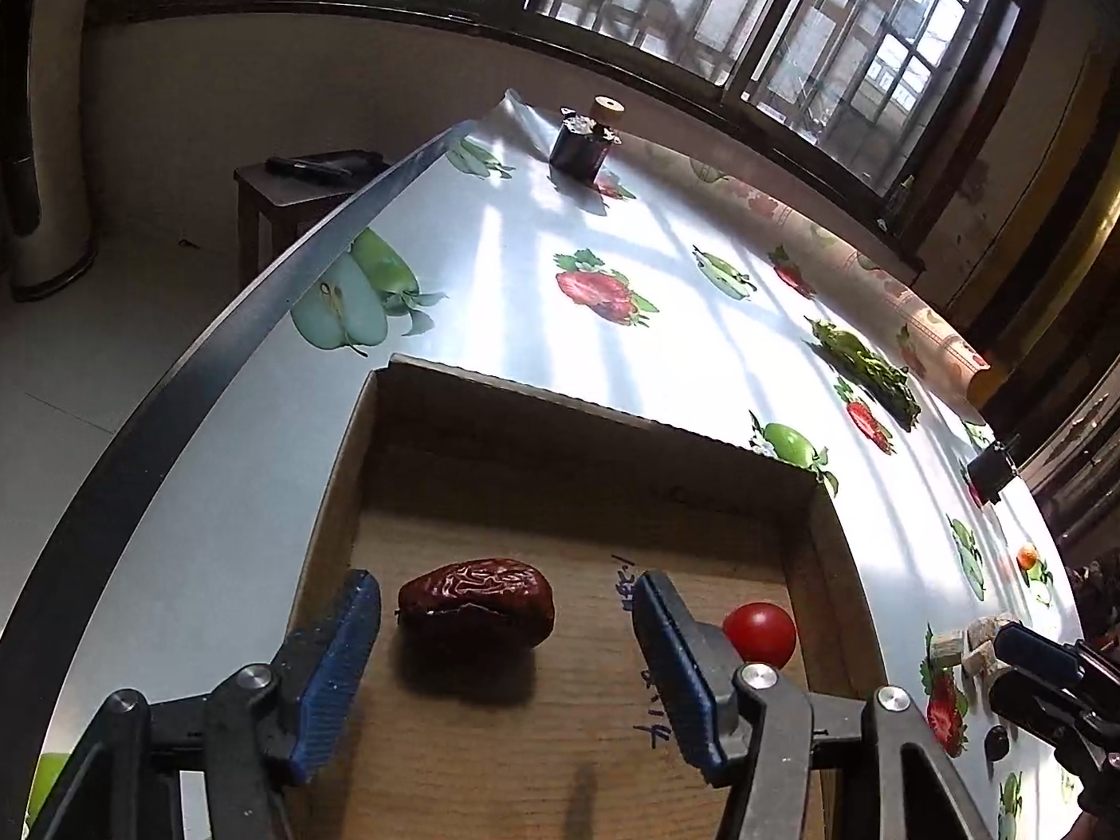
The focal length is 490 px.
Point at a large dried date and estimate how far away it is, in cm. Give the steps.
Position in the image: (471, 604)
Edge pixels: (398, 609), (552, 600)
Apparent size = √((552 - 398)² + (609 - 600)²) = 154 px
Actual size ≈ 4.3 cm
Depth = focal length · actual size / apparent size = 490 · 4.3 / 154 = 13.7 cm
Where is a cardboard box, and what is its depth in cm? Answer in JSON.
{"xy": [524, 802], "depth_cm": 11.4}
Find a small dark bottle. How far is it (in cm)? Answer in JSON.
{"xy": [582, 144], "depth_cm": 43.5}
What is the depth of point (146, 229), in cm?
122.4
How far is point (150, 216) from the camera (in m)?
1.186
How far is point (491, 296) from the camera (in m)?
0.269
